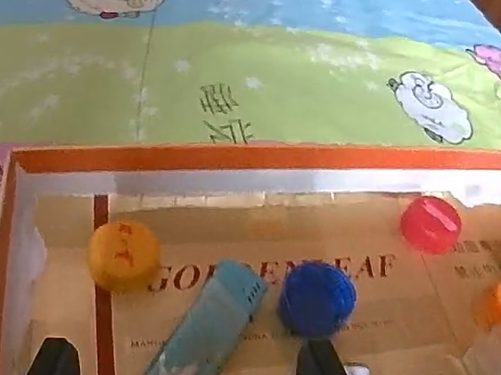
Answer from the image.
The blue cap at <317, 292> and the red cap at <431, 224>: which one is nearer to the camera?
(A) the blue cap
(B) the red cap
A
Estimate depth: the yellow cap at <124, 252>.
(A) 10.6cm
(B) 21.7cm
B
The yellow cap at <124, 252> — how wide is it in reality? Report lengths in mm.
29mm
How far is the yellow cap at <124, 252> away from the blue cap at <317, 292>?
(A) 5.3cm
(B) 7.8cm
B
